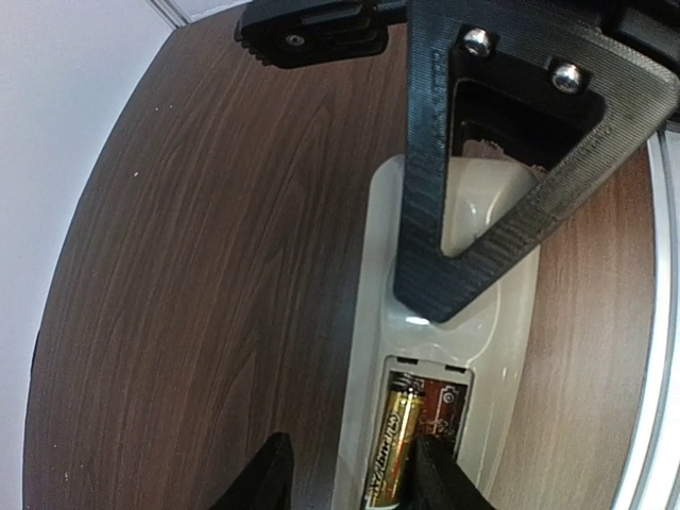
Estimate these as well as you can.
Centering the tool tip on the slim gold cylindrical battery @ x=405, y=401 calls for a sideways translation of 1.4 cm right.
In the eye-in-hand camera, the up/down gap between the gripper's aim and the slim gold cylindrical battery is 1.8 cm up.
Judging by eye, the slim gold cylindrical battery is 8.8 cm from the camera.
